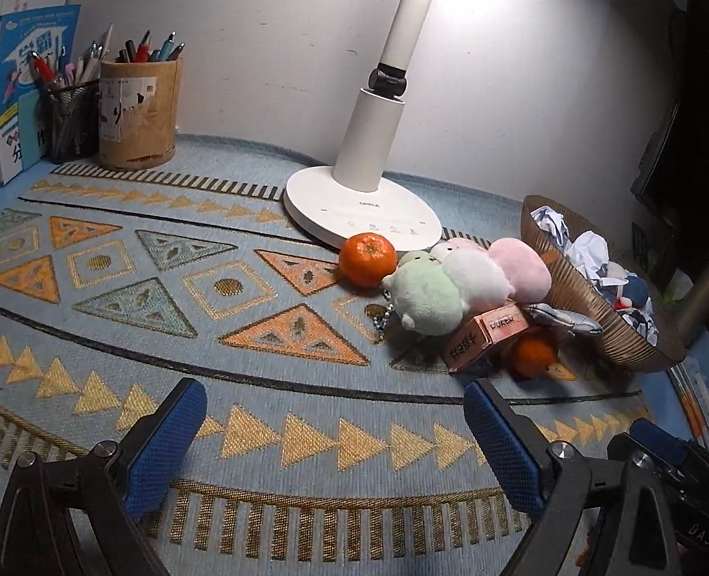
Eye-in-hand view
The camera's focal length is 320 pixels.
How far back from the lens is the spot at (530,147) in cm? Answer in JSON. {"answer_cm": 36.7}
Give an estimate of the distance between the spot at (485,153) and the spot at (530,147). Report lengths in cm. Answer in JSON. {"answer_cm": 7.2}
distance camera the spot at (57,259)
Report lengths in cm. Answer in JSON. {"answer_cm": 16.1}
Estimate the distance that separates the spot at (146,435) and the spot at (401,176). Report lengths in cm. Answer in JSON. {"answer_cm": 39.3}
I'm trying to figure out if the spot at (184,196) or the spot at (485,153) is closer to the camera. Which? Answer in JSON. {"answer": "spot at (184,196)"}
